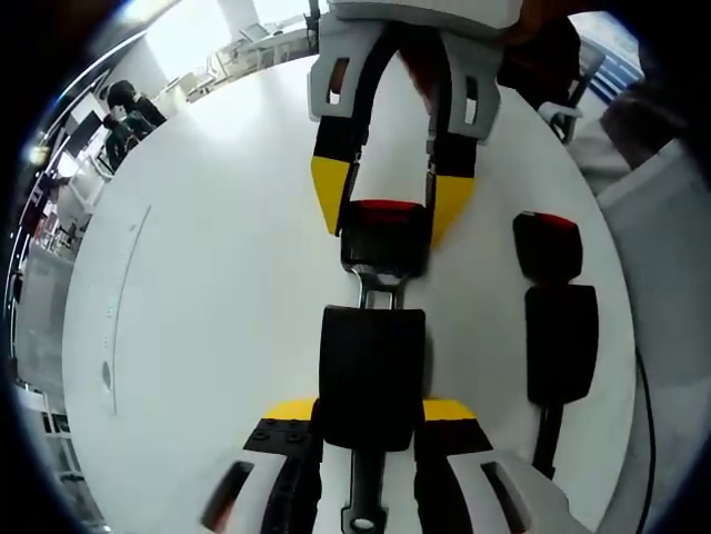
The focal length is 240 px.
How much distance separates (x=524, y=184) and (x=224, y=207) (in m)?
0.278

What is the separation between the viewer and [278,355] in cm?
14.0

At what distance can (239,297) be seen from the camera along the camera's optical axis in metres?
0.155

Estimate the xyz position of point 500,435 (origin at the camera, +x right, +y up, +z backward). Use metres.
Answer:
(0.085, -0.097, -0.108)

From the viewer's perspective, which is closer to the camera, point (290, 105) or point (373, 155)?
point (373, 155)

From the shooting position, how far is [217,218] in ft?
0.603

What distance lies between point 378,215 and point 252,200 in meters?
0.124

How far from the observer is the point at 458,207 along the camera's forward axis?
120 millimetres

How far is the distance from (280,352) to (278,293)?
4.0cm

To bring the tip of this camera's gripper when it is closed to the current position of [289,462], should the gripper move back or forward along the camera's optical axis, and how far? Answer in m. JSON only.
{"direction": "back", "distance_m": 0.064}

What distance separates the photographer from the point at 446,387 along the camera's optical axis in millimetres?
124

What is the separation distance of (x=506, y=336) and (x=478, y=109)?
134 mm

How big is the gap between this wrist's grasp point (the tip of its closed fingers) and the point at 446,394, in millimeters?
44

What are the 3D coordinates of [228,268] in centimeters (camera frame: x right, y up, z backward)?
(-11.0, 1.1, -16.4)

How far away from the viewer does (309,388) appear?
0.430 feet

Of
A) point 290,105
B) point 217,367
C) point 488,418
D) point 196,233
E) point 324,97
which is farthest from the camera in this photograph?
point 290,105

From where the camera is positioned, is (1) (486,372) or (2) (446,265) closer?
(1) (486,372)

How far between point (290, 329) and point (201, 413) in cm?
10.9

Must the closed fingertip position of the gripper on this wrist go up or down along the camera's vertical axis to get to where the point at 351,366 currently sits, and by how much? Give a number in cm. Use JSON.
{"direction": "up", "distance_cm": 2.0}

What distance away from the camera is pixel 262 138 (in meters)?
0.216

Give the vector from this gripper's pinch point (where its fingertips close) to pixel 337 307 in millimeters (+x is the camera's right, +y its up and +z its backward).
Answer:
(-18, 46, 3)

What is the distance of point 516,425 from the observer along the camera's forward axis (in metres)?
0.108

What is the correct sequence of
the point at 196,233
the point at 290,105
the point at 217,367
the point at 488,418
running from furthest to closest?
the point at 290,105
the point at 196,233
the point at 217,367
the point at 488,418

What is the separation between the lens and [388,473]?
109 mm

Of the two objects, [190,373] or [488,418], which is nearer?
[488,418]

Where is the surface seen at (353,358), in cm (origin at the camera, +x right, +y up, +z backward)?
(-0.6, -3.5, -10.4)

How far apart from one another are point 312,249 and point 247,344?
81 millimetres
